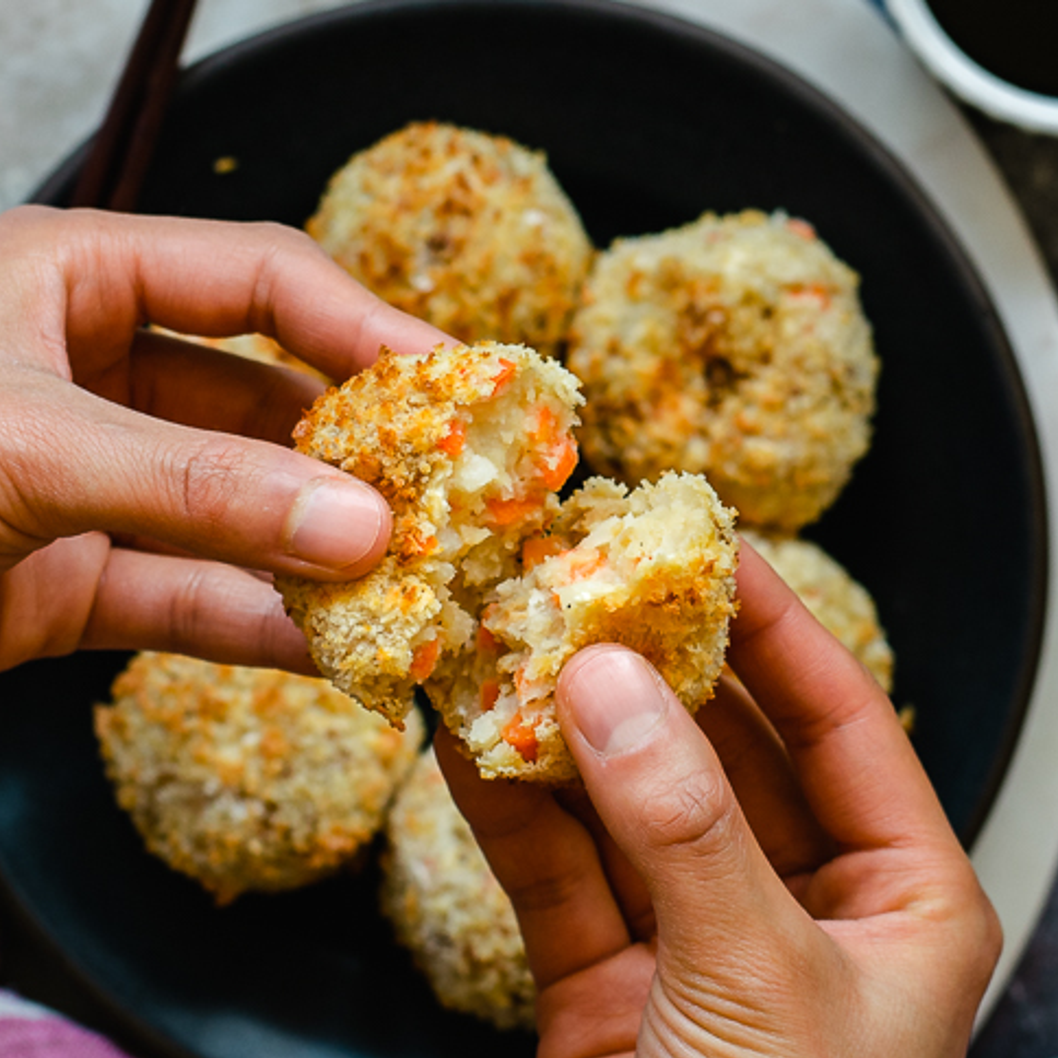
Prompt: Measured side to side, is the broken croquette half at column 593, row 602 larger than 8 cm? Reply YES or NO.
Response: NO

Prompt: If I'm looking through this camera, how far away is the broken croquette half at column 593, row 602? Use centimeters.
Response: 26.2 cm

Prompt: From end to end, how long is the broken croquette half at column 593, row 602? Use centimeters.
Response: 5.1 cm

